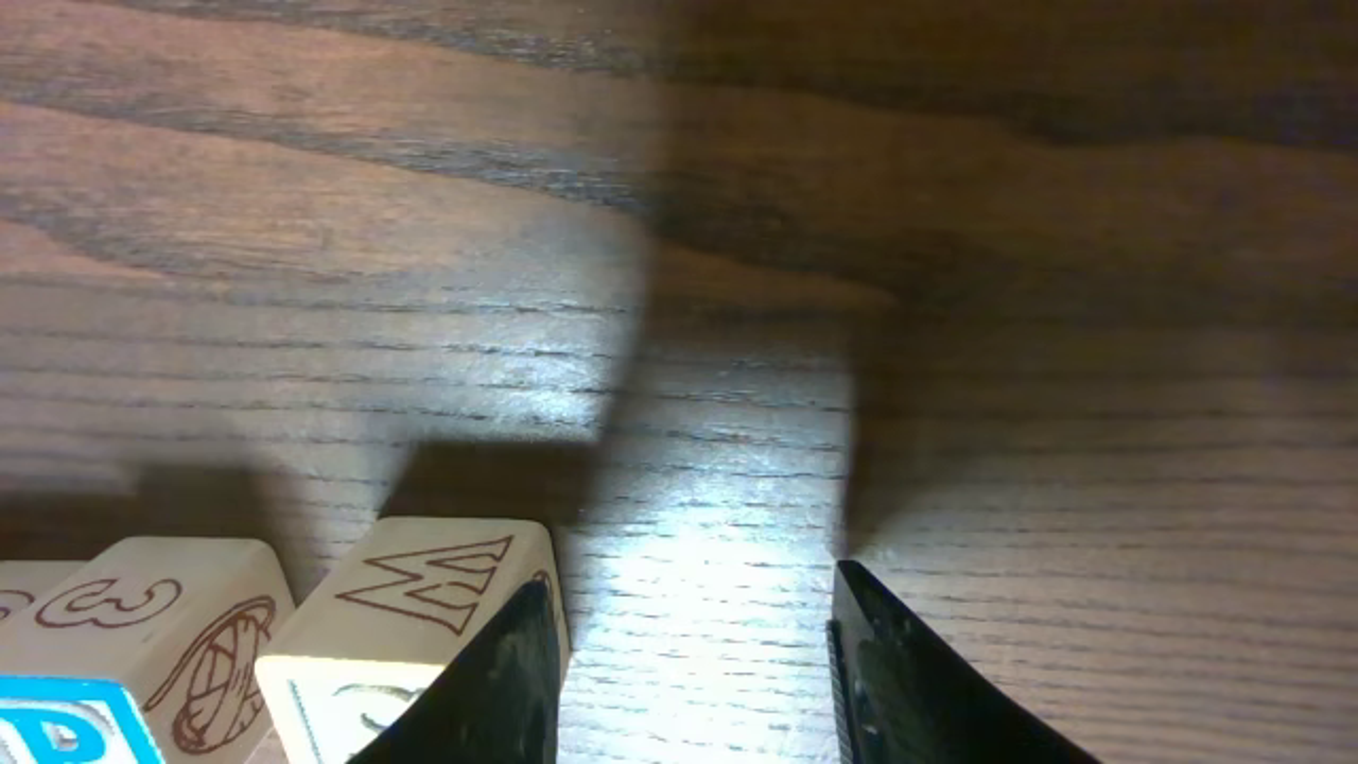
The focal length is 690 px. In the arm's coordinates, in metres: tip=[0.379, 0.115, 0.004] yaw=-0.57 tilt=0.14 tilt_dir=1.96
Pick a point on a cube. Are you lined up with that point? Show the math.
Cube: pixel (412, 593)
Going straight down, the gripper lands at: (681, 570)
Offset right in the picture ≈ -0.037 m
Offset up in the picture ≈ 0.005 m (measured parallel to the ground, though from here the point appears below the landing spot)
Picture right, in the arm's axes = (cos(yaw), sin(yaw)) = (cos(-0.57), sin(-0.57)) = (0.842, -0.540)
Picture up, in the arm's axes = (-sin(yaw), cos(yaw)) = (0.540, 0.842)
Move = offset right × picture right + offset up × picture up = -0.037 × (0.842, -0.540) + 0.005 × (0.540, 0.842) = (-0.028, 0.024) m
New position = tip + move = (0.379, 0.115) + (-0.028, 0.024) = (0.351, 0.139) m
Length of the move = √((-0.028)² + 0.024²) = 0.037 m
Lined up (within 0.02 m)? 0.037 ≥ 0.02, so no
